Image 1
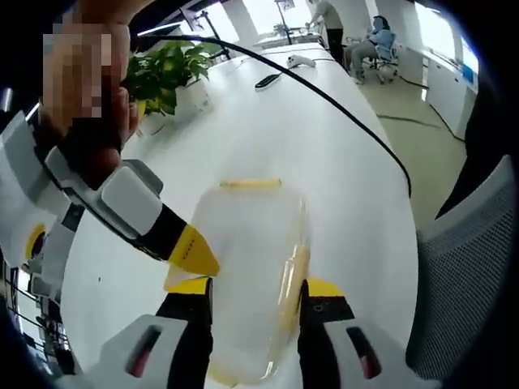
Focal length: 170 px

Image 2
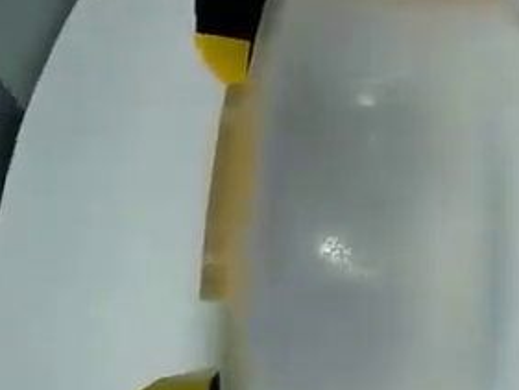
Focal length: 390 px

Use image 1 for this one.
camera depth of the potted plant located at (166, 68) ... 32.6 centimeters.
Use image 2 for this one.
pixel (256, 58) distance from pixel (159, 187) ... 9.1 centimeters.
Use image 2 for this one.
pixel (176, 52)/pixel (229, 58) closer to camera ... Pixel (229, 58).
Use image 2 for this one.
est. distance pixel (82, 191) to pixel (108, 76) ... 6.8 centimeters.
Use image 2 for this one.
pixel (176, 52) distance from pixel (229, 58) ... 9.4 centimeters.
